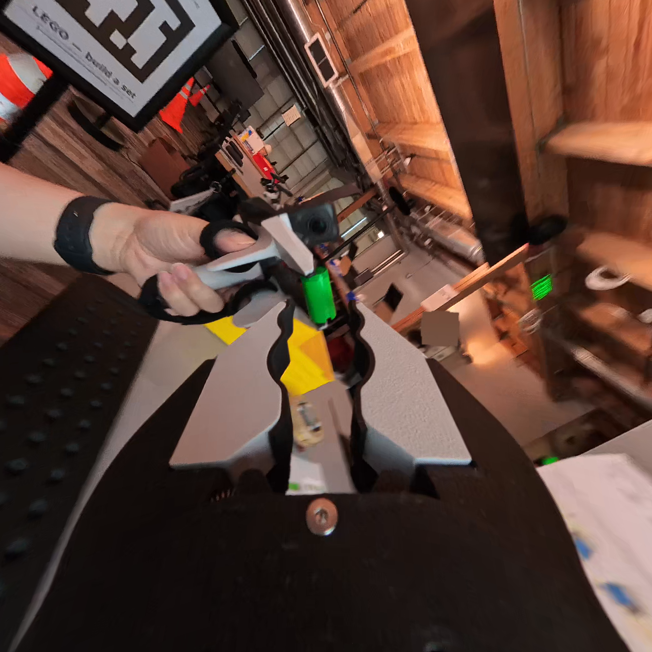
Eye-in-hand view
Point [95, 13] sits 44.1 cm from the camera.
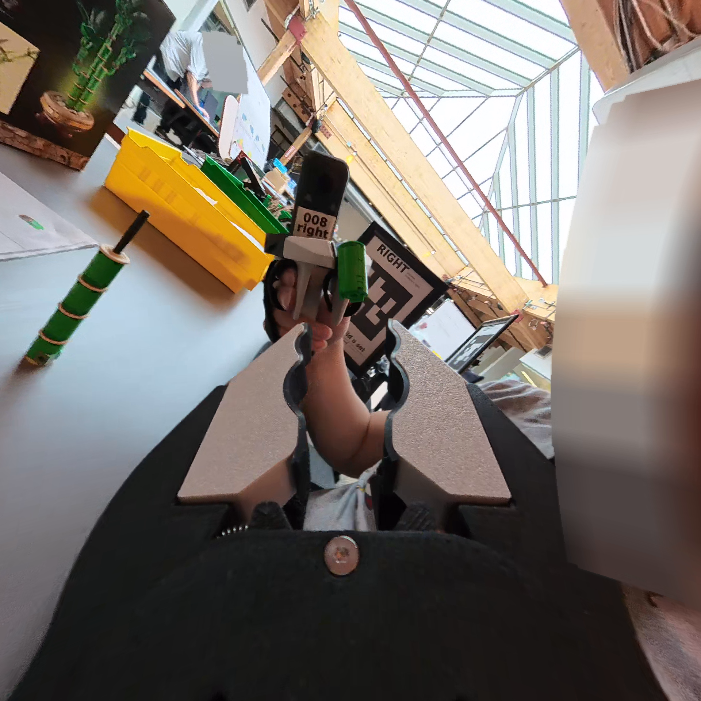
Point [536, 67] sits 486.9 cm from the camera.
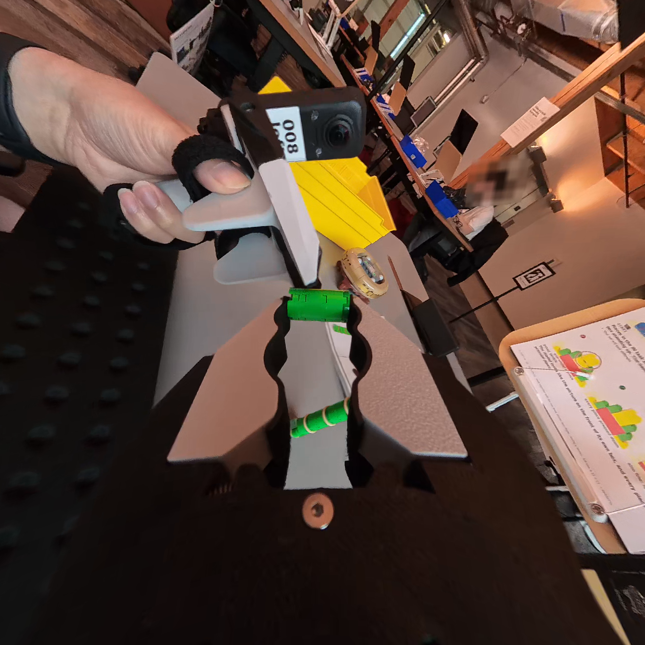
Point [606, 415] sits 38.9 cm from the camera.
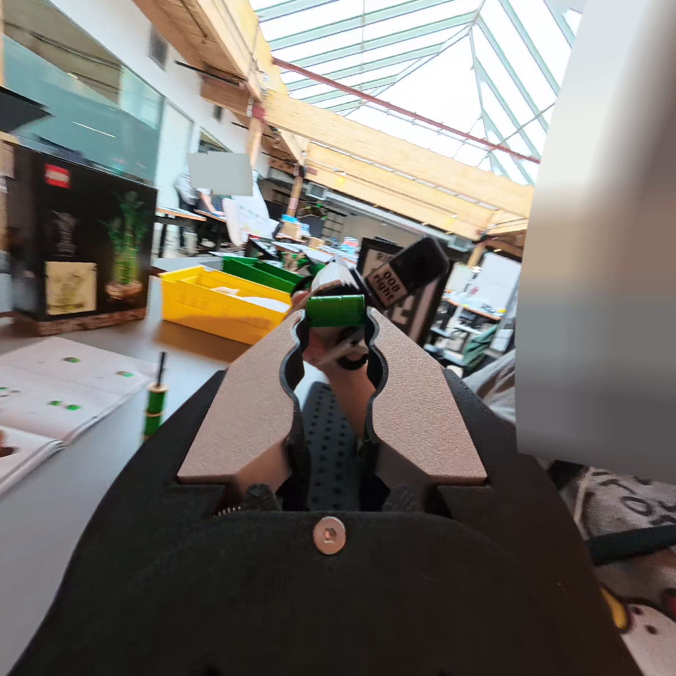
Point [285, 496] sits 30.0 cm from the camera.
